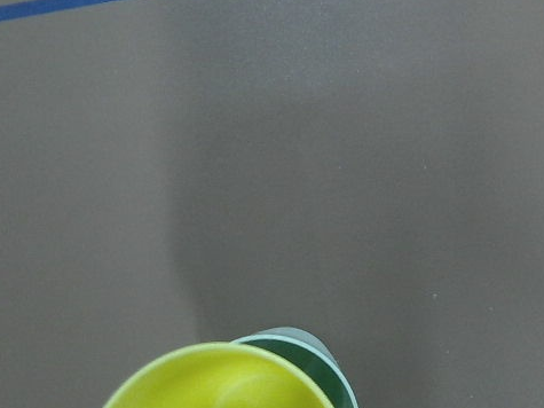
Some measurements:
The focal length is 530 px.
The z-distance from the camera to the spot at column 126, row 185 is 33.2 cm.
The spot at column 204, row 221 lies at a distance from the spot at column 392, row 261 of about 11.5 cm.
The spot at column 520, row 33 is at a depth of 30.7 cm.
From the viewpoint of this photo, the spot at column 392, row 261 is 31.0 cm away.
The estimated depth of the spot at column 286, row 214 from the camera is 31.9 cm.
